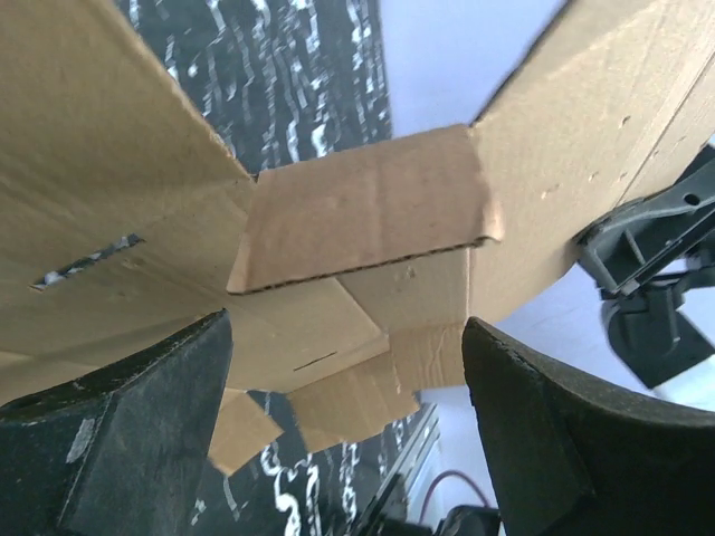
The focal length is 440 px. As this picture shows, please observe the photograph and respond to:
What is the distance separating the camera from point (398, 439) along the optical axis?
610 millimetres

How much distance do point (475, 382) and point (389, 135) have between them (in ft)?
1.86

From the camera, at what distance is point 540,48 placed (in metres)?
0.09

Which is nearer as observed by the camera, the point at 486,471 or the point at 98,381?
the point at 98,381

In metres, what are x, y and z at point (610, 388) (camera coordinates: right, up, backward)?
(0.051, -0.023, -0.085)

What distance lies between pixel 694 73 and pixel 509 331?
0.59 m

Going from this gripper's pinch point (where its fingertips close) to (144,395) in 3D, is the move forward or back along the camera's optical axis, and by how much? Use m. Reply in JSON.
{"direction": "back", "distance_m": 0.062}

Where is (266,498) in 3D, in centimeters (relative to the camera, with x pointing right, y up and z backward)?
(-6.5, -17.8, -33.9)

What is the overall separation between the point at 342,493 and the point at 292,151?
347 mm

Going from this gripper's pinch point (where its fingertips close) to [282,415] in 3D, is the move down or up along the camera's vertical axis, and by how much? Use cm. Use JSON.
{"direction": "down", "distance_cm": 10.2}

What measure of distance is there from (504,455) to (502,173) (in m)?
0.08

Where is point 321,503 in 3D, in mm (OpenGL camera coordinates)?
(-27, -220, -413)

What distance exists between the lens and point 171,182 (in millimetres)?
106

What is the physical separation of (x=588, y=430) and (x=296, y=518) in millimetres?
367

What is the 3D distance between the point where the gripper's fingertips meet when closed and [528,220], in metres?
0.08

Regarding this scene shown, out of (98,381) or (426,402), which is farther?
(426,402)

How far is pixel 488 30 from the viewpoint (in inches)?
25.14

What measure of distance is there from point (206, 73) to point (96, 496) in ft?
0.98

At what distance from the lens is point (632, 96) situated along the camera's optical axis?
0.415ft

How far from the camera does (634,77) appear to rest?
117 millimetres

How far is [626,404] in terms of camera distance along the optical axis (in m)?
0.07

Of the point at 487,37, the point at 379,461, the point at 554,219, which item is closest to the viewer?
the point at 554,219

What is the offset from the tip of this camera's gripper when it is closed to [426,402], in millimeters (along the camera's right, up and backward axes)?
(134, -207, -600)

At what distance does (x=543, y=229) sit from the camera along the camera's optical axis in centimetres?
18.4

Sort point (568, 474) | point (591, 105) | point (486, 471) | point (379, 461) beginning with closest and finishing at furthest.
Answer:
1. point (568, 474)
2. point (591, 105)
3. point (379, 461)
4. point (486, 471)

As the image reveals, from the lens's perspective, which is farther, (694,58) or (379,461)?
(379,461)

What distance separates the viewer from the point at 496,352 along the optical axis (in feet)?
0.37
